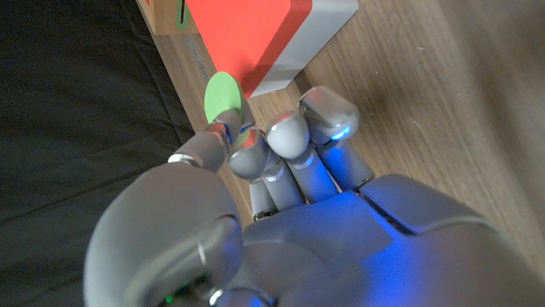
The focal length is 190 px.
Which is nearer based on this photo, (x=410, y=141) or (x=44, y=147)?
(x=410, y=141)

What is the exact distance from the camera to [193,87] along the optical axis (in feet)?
1.68

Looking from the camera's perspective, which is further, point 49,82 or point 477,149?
point 49,82

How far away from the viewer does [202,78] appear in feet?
1.46

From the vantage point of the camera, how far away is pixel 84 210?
523 millimetres

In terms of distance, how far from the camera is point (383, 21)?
0.15 m

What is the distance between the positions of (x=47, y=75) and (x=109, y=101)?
150 mm

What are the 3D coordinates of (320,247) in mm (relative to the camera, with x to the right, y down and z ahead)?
(17, 27, 63)

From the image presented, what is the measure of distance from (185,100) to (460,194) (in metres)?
0.65

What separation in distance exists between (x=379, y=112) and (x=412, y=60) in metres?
0.04

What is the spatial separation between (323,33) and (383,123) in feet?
0.30

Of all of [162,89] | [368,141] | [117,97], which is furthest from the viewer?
[162,89]

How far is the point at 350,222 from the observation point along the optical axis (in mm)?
67

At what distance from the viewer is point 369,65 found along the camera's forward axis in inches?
6.51

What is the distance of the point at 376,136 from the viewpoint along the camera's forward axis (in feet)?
0.59

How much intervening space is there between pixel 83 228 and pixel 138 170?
0.18m

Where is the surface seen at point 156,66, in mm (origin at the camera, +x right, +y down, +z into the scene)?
(-394, -298, 667)

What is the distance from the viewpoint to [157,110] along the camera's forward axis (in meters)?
0.65

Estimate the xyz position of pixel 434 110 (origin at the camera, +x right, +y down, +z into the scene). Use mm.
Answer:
(125, -33, 142)

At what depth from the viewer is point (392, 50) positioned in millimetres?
149

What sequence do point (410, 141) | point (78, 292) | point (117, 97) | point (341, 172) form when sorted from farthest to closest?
point (117, 97)
point (78, 292)
point (410, 141)
point (341, 172)

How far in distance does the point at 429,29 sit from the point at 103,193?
738 millimetres

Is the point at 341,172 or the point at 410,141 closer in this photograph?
the point at 341,172
